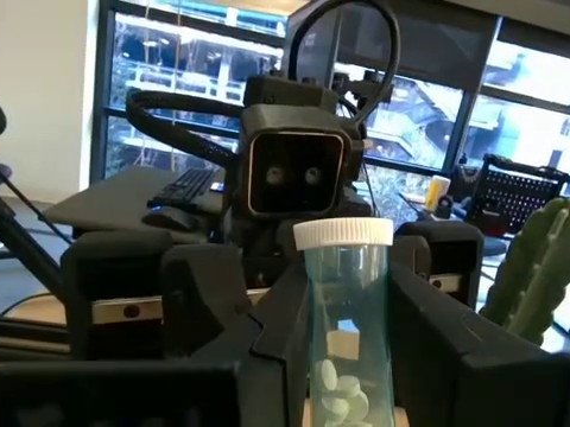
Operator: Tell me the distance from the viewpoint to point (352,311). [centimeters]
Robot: 10.2 centimeters.
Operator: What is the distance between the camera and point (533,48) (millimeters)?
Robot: 3073 millimeters.
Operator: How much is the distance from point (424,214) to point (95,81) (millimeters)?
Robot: 2801 millimeters.
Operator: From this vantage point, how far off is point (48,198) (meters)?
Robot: 3.256 meters.
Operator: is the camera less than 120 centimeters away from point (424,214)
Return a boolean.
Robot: False
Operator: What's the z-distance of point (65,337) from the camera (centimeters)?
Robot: 55.4 centimeters.
